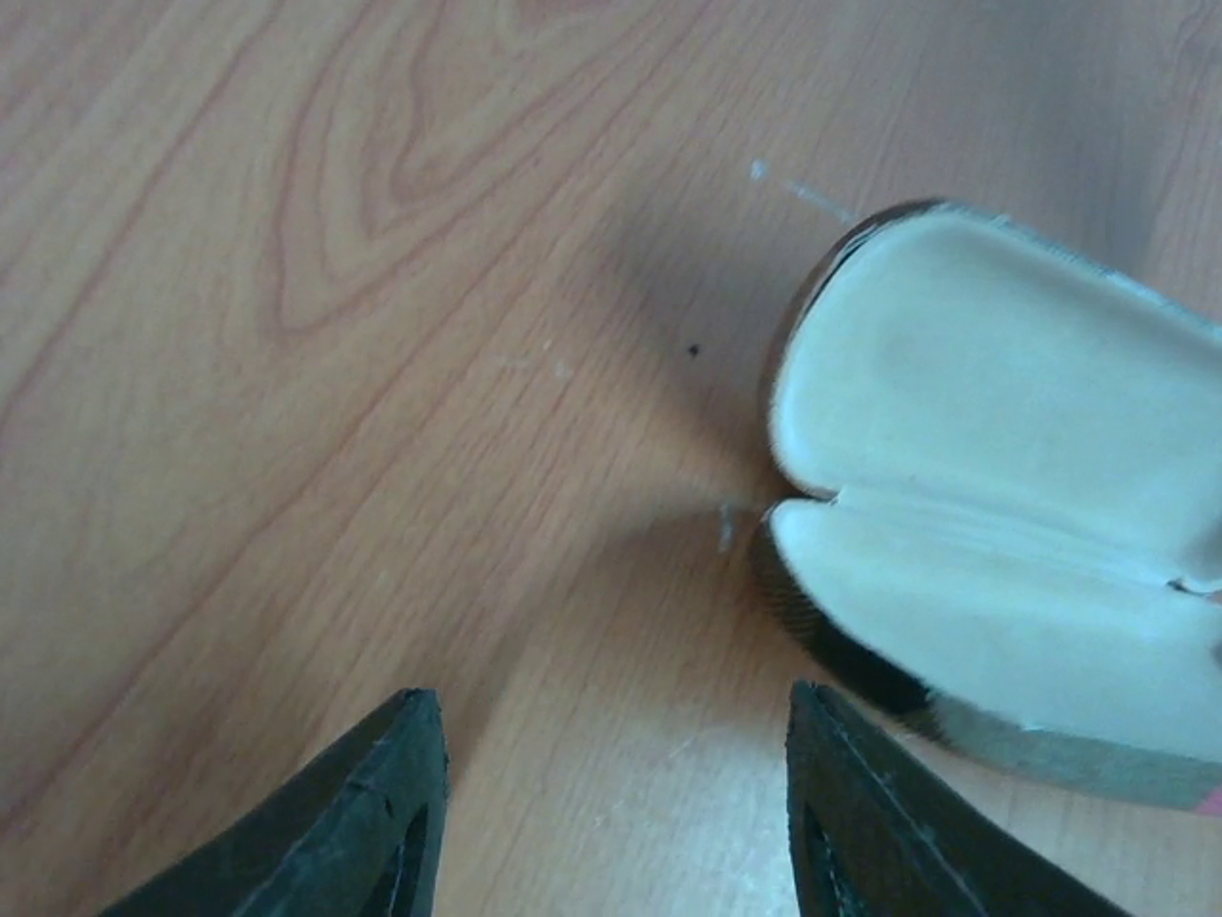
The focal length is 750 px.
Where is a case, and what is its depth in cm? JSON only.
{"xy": [993, 478], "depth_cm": 17.0}
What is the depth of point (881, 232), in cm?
12.4
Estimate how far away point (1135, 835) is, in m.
0.171
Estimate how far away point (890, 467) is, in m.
0.159
